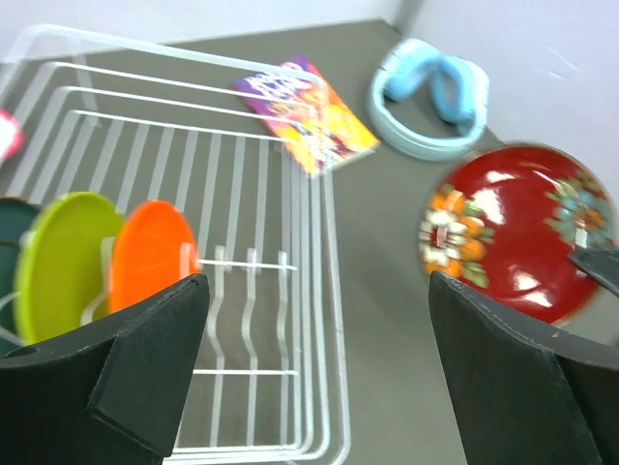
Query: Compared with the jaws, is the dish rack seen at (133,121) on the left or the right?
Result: left
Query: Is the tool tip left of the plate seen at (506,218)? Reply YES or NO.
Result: YES
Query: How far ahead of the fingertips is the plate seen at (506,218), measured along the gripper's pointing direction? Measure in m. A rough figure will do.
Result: 0.14 m
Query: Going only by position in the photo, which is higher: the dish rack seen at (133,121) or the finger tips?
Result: the dish rack seen at (133,121)
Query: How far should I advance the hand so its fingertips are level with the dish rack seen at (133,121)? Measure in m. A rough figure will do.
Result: 0.34 m
